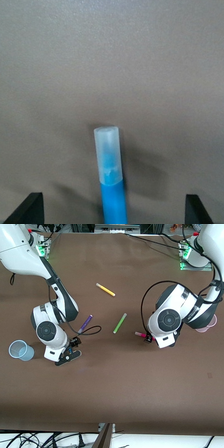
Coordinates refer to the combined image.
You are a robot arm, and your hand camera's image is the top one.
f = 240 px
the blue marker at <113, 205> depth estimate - 162 millimetres
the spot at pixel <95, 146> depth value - 165 millimetres
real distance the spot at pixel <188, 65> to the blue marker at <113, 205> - 104 millimetres
